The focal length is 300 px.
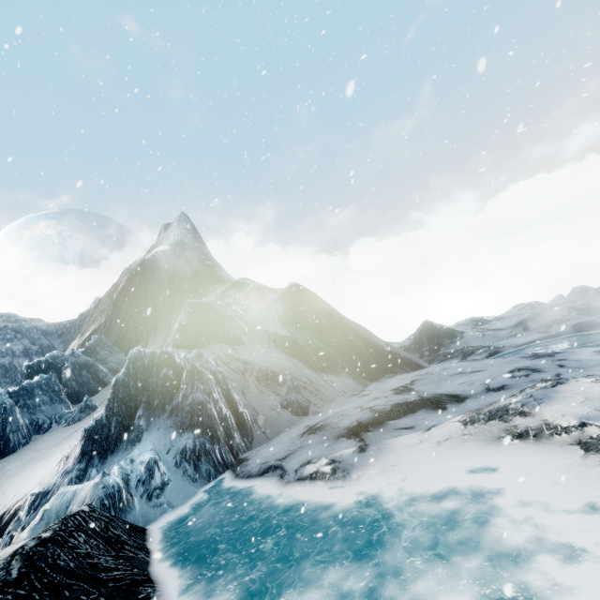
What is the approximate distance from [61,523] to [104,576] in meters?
1.65

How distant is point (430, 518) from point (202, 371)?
11864mm

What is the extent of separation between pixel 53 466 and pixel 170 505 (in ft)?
27.9

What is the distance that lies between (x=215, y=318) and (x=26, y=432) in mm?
13228

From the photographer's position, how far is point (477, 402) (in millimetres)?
10031

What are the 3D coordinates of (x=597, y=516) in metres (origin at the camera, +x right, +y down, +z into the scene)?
(3.92, 2.84, 3.95)

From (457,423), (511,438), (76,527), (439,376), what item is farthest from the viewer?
(439,376)

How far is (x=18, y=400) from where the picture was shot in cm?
2050

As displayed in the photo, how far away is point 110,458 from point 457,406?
12.6 meters

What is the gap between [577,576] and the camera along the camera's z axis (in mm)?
3354

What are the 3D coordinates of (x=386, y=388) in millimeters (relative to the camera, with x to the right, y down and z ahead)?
(4562, 4660, 15781)

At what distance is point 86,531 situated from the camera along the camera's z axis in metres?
5.90

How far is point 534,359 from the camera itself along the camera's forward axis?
13.7 metres

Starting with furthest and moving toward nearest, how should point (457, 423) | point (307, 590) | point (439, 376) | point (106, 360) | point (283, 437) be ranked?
point (106, 360) > point (439, 376) > point (283, 437) > point (457, 423) > point (307, 590)

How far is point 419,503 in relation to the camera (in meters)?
5.55

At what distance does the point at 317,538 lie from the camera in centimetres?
556

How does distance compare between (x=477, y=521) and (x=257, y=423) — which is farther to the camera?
(x=257, y=423)

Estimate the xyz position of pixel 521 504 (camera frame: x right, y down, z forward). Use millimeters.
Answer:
(3430, 3169, 4641)

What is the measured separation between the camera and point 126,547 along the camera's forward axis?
6059 mm

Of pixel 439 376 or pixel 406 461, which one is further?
pixel 439 376

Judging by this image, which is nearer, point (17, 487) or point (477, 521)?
point (477, 521)

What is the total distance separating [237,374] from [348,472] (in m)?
12.0

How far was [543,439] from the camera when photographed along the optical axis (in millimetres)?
6059
